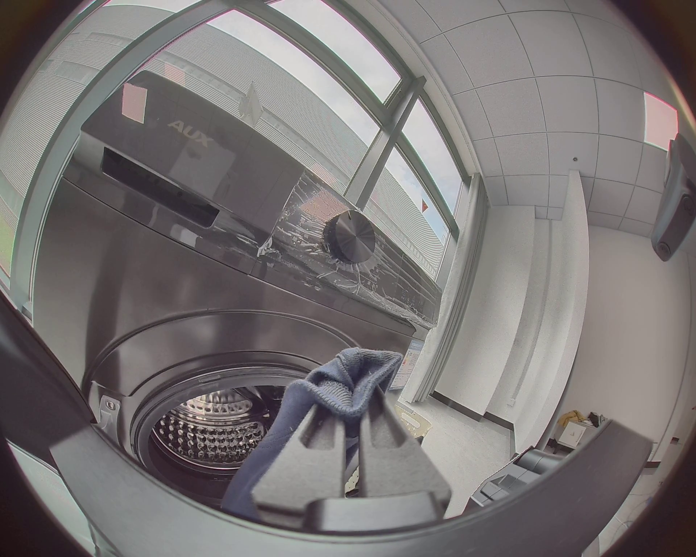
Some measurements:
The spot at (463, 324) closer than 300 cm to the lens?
Yes.
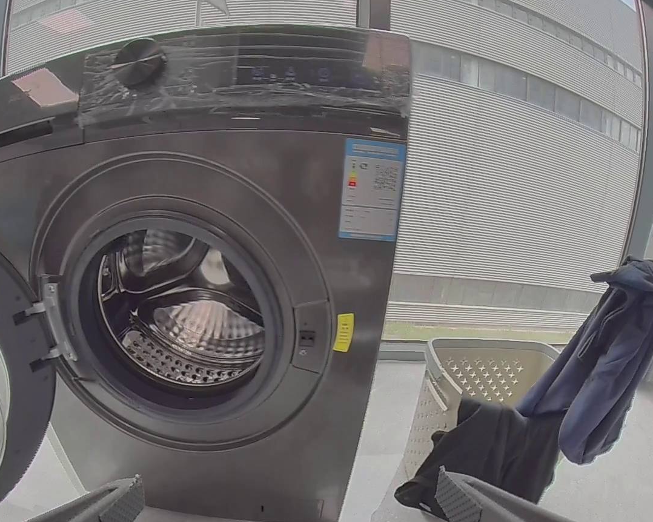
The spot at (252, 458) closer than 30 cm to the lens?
No.
